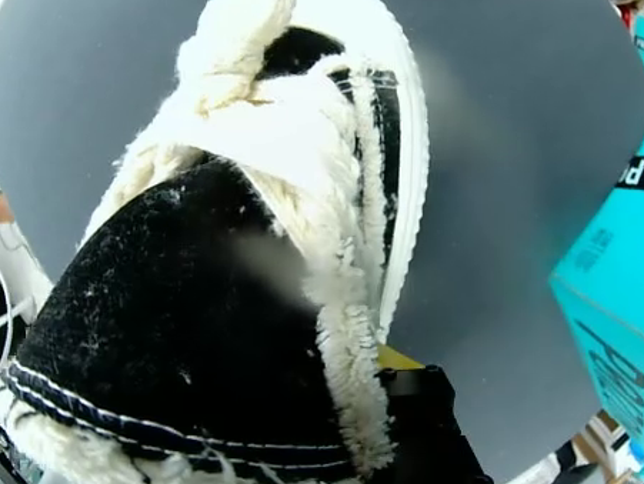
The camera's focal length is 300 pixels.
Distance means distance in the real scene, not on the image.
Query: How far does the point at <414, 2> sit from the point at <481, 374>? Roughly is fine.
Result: about 33 centimeters
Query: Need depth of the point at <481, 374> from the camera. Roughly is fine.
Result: about 25 centimeters
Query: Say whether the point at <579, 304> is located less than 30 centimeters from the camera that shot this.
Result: yes
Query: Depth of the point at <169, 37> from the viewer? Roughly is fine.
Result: about 17 centimeters
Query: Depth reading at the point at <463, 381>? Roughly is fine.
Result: about 25 centimeters
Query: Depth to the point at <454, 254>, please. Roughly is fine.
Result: about 21 centimeters
